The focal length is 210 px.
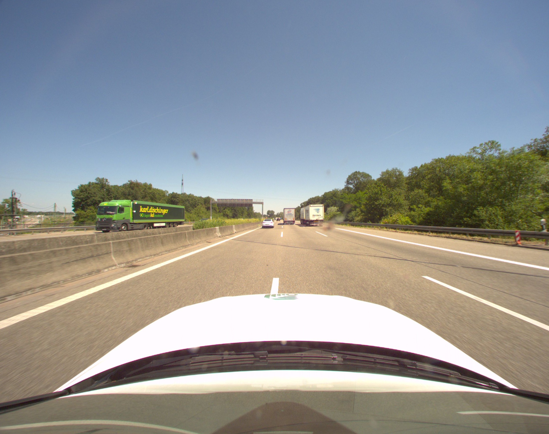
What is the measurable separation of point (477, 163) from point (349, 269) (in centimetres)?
1763

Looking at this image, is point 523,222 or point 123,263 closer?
point 123,263

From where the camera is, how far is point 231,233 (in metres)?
20.1

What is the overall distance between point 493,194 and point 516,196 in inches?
153

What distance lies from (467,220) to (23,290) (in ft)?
74.7

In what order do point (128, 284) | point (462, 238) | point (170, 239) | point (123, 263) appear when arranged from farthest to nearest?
point (462, 238) > point (170, 239) > point (123, 263) > point (128, 284)

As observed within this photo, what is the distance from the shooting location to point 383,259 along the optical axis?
7245 millimetres

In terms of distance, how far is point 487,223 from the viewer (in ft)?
46.7

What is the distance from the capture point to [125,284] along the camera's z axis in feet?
15.6

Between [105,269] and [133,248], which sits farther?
[133,248]

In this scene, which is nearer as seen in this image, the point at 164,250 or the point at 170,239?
the point at 164,250

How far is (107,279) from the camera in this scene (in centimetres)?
524

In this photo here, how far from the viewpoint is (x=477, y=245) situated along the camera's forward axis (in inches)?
411

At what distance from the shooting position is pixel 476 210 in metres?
15.7

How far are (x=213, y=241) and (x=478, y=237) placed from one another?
16364 millimetres

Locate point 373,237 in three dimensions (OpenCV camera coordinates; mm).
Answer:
(6725, 1519, 14443)

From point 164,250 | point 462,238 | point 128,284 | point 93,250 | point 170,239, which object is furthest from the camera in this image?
point 462,238

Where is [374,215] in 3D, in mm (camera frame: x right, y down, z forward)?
(17020, -57, 36395)

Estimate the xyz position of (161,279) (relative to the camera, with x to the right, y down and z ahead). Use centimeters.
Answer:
(-288, 156, 508)

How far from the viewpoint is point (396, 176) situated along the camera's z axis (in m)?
74.5

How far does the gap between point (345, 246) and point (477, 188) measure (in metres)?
15.4

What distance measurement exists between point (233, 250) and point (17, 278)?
6466 millimetres

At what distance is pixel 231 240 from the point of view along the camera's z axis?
1405 cm
